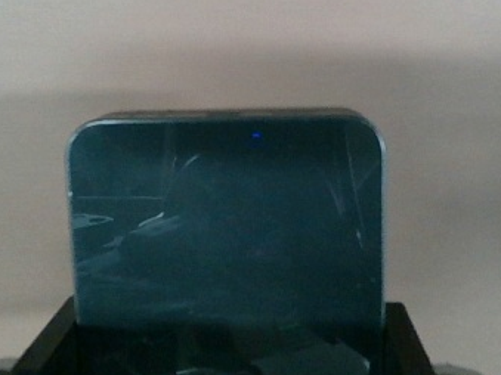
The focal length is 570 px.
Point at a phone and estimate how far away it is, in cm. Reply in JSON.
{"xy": [226, 229], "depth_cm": 13.2}
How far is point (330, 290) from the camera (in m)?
0.134
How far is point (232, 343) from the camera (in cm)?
13.4
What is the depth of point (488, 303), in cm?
24.9
